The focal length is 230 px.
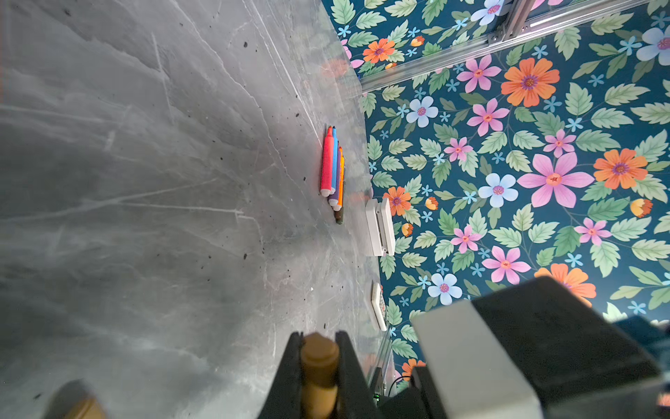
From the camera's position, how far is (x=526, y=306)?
68mm

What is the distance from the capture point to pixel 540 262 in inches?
23.78

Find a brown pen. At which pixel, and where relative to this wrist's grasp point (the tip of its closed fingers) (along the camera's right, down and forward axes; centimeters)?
(318,362), offset (0.0, -0.7, -2.0)

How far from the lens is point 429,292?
2.337 feet

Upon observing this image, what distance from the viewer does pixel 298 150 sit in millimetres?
296

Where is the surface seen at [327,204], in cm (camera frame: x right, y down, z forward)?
(0.8, -1.2, 36.8)

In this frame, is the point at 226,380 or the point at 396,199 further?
the point at 396,199

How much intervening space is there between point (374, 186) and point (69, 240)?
2.432 feet

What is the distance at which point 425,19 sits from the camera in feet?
1.85

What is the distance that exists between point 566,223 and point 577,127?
222 mm

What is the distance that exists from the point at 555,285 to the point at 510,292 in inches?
0.44

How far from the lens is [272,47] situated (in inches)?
10.42

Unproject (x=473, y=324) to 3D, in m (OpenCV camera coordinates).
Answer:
(0.046, 0.031, 0.070)

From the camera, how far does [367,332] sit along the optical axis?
1.677 ft

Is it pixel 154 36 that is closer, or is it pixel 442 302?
pixel 154 36

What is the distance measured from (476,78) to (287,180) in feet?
2.31

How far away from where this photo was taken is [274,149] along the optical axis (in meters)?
0.25
